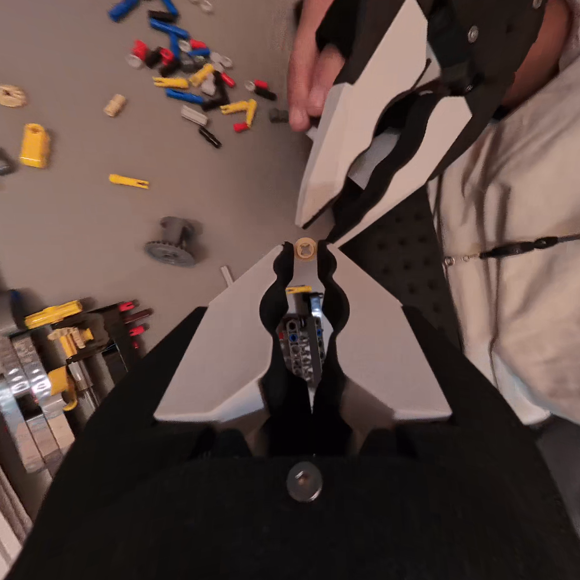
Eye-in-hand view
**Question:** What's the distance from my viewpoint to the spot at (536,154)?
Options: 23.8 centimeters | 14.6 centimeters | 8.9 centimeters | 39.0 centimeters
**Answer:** 23.8 centimeters

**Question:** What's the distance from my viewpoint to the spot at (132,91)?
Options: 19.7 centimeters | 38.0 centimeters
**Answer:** 19.7 centimeters

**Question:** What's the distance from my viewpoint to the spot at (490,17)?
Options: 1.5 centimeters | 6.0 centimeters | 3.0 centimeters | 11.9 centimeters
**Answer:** 11.9 centimeters

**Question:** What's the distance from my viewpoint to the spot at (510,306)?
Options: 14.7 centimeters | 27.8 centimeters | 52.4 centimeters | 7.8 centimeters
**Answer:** 27.8 centimeters

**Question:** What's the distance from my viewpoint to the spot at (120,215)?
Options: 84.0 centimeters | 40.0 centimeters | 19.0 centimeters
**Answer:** 19.0 centimeters

